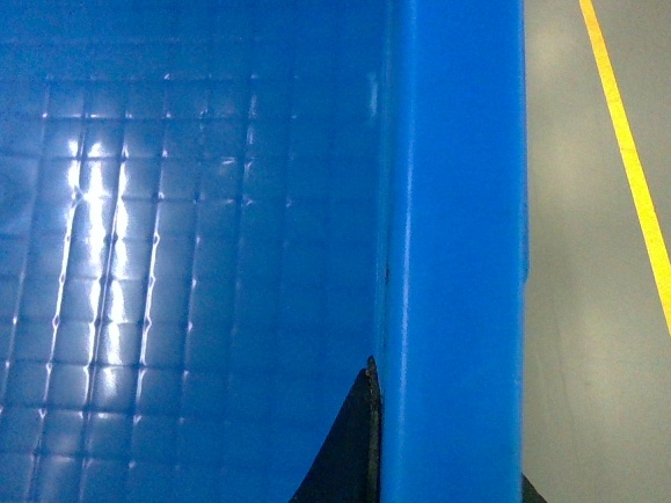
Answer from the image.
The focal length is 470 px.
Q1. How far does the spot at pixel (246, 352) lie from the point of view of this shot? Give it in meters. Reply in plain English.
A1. The camera is separated from the spot at pixel (246, 352) by 0.214 meters.

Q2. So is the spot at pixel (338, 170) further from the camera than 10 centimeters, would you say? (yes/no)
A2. Yes

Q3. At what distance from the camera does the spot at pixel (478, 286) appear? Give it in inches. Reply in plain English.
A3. The camera sees the spot at pixel (478, 286) at a depth of 2.4 inches.

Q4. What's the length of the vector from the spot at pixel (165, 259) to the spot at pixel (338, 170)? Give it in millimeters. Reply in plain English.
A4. The actual distance between the spot at pixel (165, 259) and the spot at pixel (338, 170) is close to 93 millimeters.

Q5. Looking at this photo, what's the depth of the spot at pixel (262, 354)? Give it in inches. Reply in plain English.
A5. Along the camera's viewing axis, the spot at pixel (262, 354) is 8.4 inches out.

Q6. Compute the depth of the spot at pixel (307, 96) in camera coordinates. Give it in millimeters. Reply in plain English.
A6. The spot at pixel (307, 96) appears at a camera distance of 229 millimeters.

